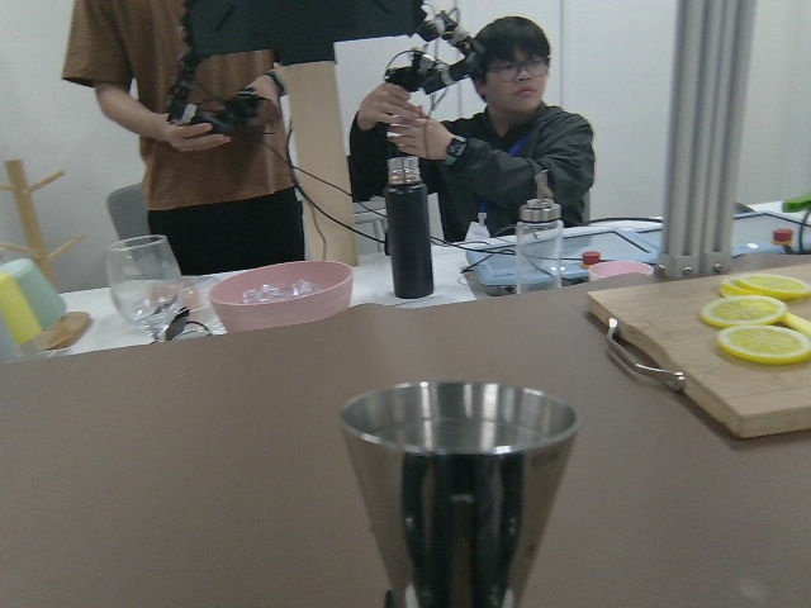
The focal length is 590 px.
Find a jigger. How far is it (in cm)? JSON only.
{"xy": [460, 461], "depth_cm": 10.1}
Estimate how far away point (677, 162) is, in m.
0.576
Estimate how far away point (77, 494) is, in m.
0.368
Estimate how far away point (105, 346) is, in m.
0.926
